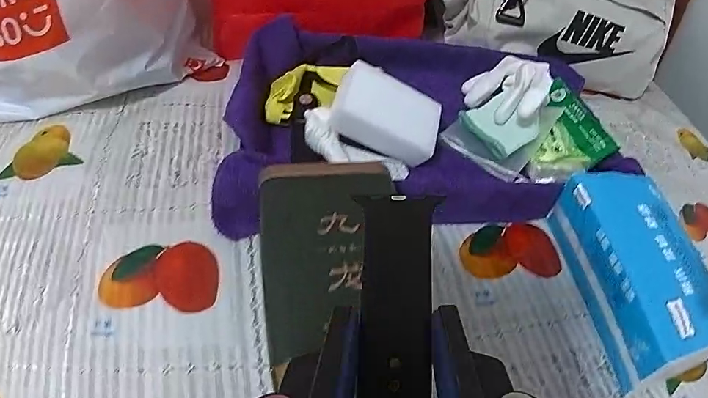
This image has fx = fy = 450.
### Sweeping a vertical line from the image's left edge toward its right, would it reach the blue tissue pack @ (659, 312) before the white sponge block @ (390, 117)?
No.

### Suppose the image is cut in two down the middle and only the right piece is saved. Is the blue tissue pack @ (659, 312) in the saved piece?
Yes.

